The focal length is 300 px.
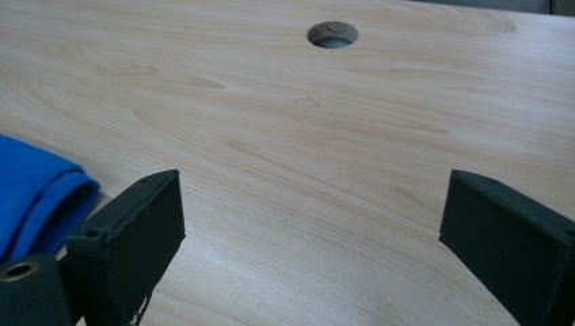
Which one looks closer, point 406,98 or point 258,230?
point 258,230

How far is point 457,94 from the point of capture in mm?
223

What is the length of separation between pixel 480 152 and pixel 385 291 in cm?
11.3

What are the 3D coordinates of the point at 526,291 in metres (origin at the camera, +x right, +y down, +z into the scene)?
(0.055, 0.029, 0.067)

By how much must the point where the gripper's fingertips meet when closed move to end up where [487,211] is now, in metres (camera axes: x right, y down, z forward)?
(0.044, 0.006, -0.035)

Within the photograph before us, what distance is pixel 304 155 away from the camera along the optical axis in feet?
0.655

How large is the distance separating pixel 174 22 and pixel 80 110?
0.478 feet

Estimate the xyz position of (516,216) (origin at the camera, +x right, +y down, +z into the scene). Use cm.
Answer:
(5.4, 1.3, 6.9)

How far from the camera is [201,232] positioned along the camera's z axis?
0.172 m

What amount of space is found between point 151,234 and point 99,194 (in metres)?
0.151

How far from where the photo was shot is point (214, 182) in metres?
0.192

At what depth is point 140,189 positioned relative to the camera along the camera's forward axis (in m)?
0.078

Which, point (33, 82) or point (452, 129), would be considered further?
point (33, 82)

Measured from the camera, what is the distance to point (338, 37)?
0.289m

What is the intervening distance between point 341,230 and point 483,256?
0.090 meters

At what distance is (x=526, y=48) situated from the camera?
0.249 m

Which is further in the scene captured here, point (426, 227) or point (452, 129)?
point (452, 129)

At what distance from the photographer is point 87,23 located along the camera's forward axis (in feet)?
1.124

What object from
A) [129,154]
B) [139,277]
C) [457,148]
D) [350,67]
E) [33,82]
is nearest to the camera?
[139,277]

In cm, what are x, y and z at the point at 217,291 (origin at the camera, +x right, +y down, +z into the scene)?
(-3.6, 6.6, 15.1)

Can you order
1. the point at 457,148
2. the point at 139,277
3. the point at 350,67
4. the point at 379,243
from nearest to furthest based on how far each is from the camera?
the point at 139,277 < the point at 379,243 < the point at 457,148 < the point at 350,67

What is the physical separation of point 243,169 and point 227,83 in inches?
3.72

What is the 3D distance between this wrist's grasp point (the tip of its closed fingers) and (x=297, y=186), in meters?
0.073

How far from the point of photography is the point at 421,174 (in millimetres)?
183

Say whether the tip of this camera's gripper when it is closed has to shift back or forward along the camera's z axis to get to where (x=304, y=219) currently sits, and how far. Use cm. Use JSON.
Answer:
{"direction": "forward", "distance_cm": 5.9}

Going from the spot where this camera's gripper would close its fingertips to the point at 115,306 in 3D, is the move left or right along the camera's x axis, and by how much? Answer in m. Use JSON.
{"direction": "left", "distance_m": 0.044}

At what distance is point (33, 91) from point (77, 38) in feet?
0.294
